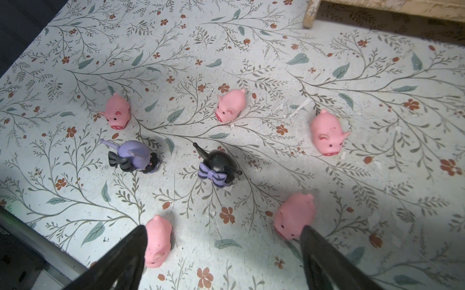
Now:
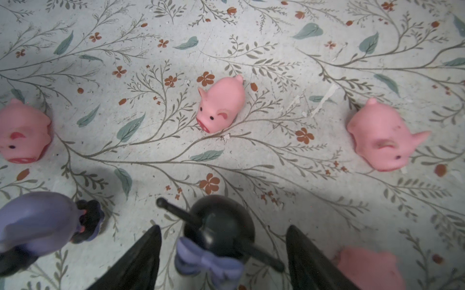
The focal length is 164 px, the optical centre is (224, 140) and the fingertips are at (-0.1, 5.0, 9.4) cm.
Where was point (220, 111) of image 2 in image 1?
[228, 109]
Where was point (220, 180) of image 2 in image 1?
[225, 151]
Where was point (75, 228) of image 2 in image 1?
[148, 161]
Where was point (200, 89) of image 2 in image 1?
[218, 95]
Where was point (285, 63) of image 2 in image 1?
[278, 81]
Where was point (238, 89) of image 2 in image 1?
[241, 97]
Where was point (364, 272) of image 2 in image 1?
[294, 201]
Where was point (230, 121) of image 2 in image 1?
[235, 116]
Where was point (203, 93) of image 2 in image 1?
[220, 98]
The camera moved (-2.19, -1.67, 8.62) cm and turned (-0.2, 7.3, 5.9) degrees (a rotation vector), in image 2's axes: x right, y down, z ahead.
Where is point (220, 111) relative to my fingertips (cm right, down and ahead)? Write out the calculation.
In image 1: (228, 109)
Lens distortion: small
Corrected for the turn = (228, 109) rotated by (0.2, -7.3, -5.9) degrees = (204, 109)
Shift in x = 204 - 220 = -16 px
Pixels from centre = 204 - 224 = -20 px
Depth = (focal length × move right - pixels from centre × move ahead) / shift = (164 × (-2.19) - (-20) × 8.62) / (-16) = (-359.16 - (-172.4)) / (-16) = -186.76 / (-16) = 11.7 cm
Right of the camera = (x - centre x) × depth / focal length = (220 - 224) × 11.7 / 164 = -0.3 cm
Down from the camera = (y - centre y) × depth / focal length = (111 - 140) × 11.7 / 164 = -2.1 cm
From the fingertips = (right, down, depth) - fingertips = (-0.3, -2.1, 11.7) - (-0.1, 5.0, 9.4) = (-0.2, -7.1, 2.3) cm
Would the fingertips close on that exact spot? no
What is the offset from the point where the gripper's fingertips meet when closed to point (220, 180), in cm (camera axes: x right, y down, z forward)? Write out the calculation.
In image 1: (225, 151)
Lens distortion: small
Corrected for the turn = (225, 151) rotated by (0.2, -7.3, -5.9) degrees = (205, 151)
Shift in y = 151 - 180 = -29 px
Pixels from centre = 151 - 140 = 11 px
Depth = (focal length × move down - pixels from centre × move ahead) / shift = (164 × (-1.67) - 11 × 8.62) / (-29) = (-273.88 - 94.82) / (-29) = -368.7 / (-29) = 12.7 cm
Right of the camera ≈ -0.3 cm
Down from the camera ≈ 2.9 cm
From the fingertips = (right, down, depth) - fingertips = (-0.3, 2.9, 12.7) - (-0.1, 5.0, 9.4) = (-0.2, -2.1, 3.3) cm
Would the fingertips close on that exact spot? no
